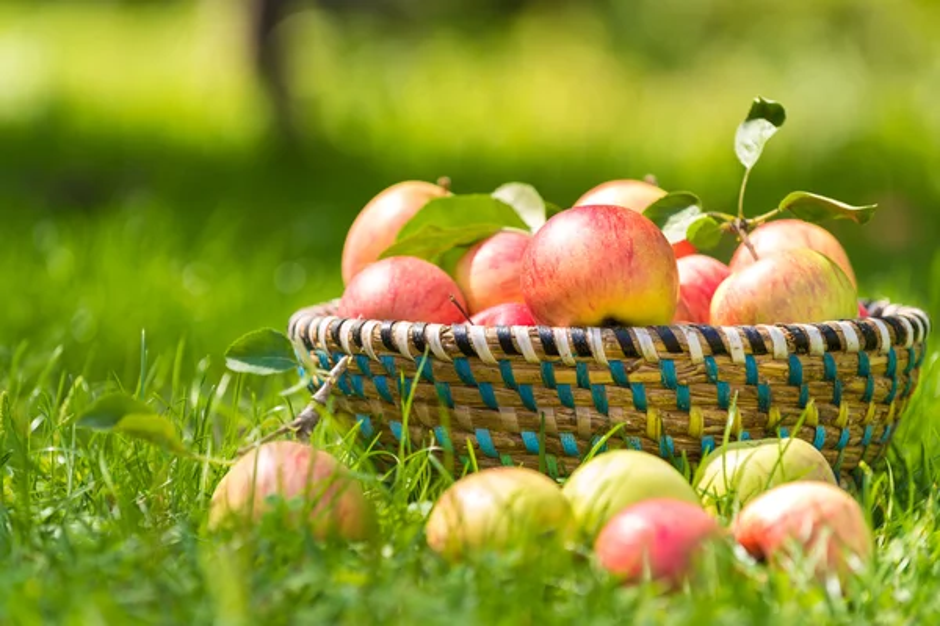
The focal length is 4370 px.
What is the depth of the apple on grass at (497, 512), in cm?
184.0
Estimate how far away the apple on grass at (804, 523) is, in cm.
184.1
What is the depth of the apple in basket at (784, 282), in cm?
198.0
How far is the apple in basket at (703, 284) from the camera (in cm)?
202.9
